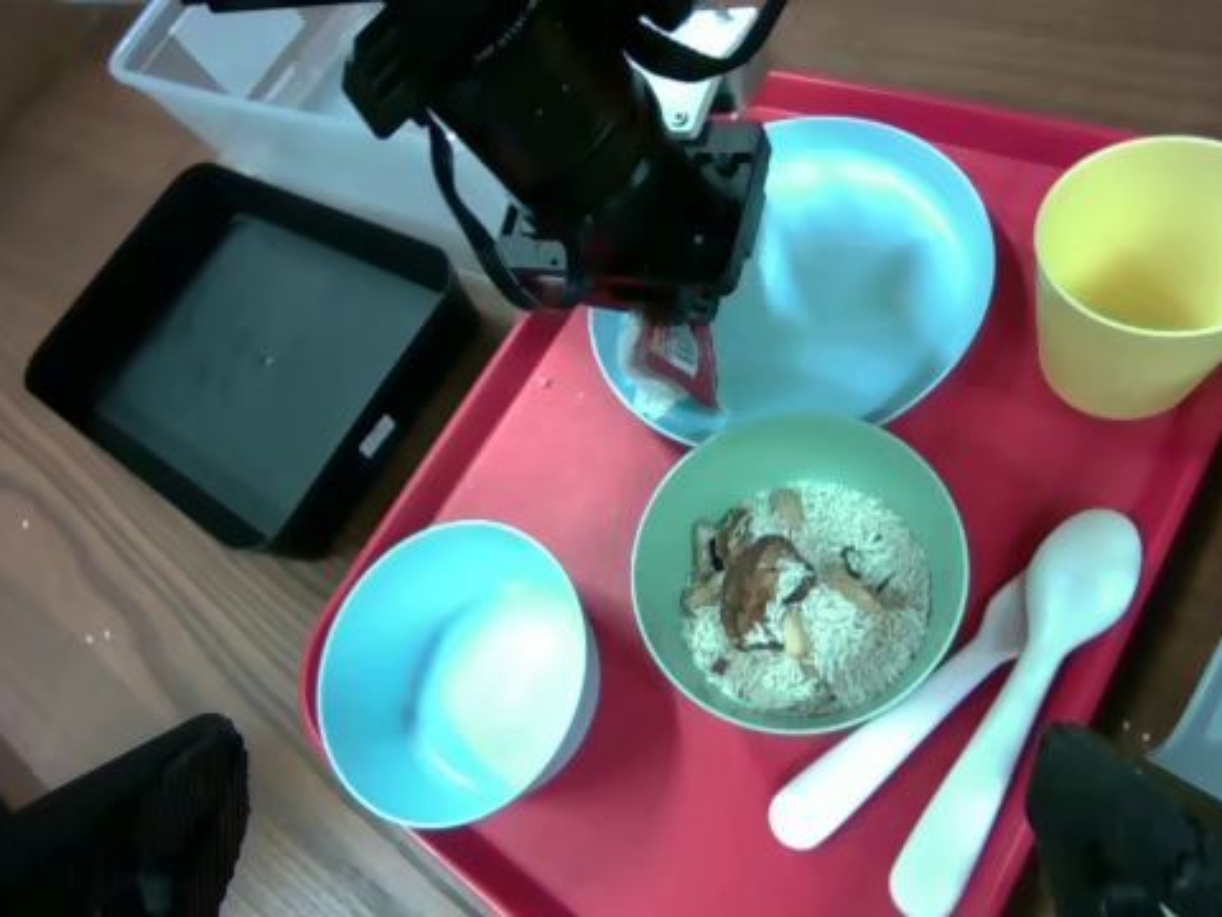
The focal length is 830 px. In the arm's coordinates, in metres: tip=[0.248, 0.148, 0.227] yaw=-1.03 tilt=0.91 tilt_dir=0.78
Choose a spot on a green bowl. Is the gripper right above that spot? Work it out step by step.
Green bowl: at (805, 447)
Spot straight below the gripper: (829, 822)
Gap right in the image: about 0.005 m (measured in the arm's xy plane; from this camera angle, the point appears left of the landing spot)
Gap up in the image: about 0.137 m
Image right, in the arm's axes = (cos(yaw), sin(yaw)) = (cos(-1.03), sin(-1.03)) = (0.515, -0.857)
Image up, in the arm's axes = (-sin(yaw), cos(yaw)) = (0.857, 0.515)
Move = gap right * image right + gap up * image up = 0.005 * (0.515, -0.857) + 0.137 * (0.857, 0.515) = (0.120, 0.066) m
Goal = tip + move = (0.248, 0.148) + (0.120, 0.066) = (0.368, 0.214) m
Distance to move = sqrt(0.120^2 + 0.066^2) = 0.137 m
Lined up (within 0.02 m)? 0.137 >= 0.02, so no
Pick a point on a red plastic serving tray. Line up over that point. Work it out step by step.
Red plastic serving tray: at (635, 839)
Spot straight below the gripper: (829, 822)
Gap right in the image: about -0.074 m
Gap up in the image: about -0.005 m
Image right, in the arm's axes = (cos(yaw), sin(yaw)) = (cos(-1.03), sin(-1.03)) = (0.515, -0.857)
Image up, in the arm's axes = (-sin(yaw), cos(yaw)) = (0.857, 0.515)
Move = gap right * image right + gap up * image up = -0.074 * (0.515, -0.857) + (-0.005) * (0.857, 0.515) = (-0.042, 0.061) m
Goal = tip + move = (0.248, 0.148) + (-0.042, 0.061) = (0.206, 0.209) m
Distance to move = sqrt((-0.042)^2 + 0.061^2) = 0.074 m
Lined up to begin with (within 0.02 m)? 0.074 >= 0.02, so no
